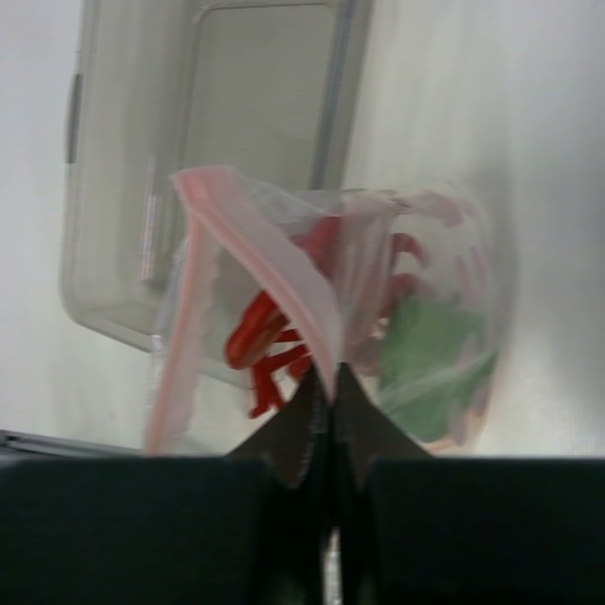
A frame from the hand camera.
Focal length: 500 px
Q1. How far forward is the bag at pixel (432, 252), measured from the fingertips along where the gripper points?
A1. 21.3 cm.

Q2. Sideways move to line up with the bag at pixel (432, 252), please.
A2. Right by 8.1 cm.

